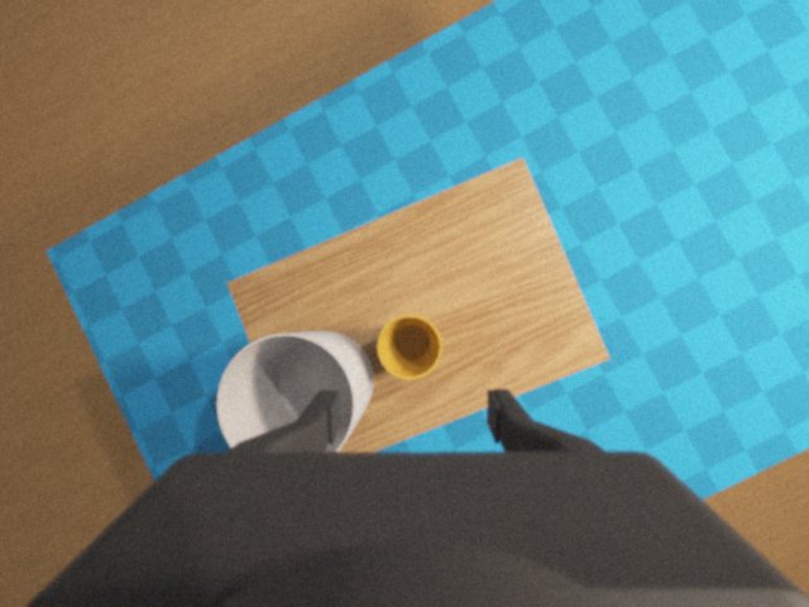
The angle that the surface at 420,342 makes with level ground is 0 deg.
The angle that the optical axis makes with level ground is 86 deg.
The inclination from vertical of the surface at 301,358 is 90 deg.
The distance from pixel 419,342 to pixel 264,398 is 0.199 m.
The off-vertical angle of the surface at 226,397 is 0 deg.
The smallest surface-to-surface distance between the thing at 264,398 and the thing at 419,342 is 0.024 m.
